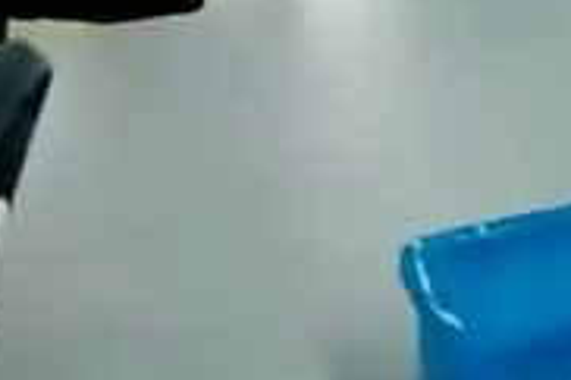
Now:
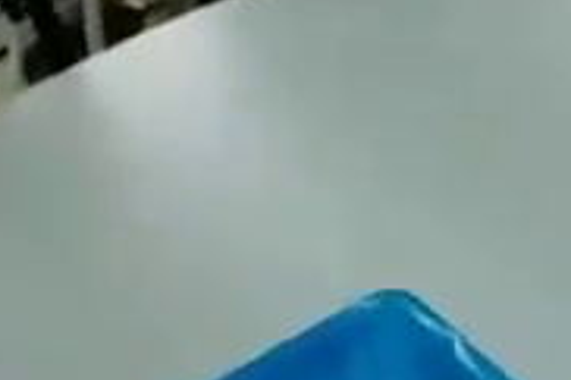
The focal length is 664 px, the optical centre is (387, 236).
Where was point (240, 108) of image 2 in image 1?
[494, 42]
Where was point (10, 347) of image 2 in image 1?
[269, 163]
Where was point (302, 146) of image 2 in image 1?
[556, 88]
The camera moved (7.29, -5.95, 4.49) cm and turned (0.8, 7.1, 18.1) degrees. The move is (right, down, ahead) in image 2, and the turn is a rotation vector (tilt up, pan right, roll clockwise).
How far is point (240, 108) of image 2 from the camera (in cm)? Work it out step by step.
Match in image 1: (494, 42)
Lens distortion: too large to triangulate
Depth ≈ 43.6 cm
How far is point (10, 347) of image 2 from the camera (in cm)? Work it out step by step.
Match in image 1: (269, 163)
Lens distortion: too large to triangulate
Depth ≈ 28.3 cm
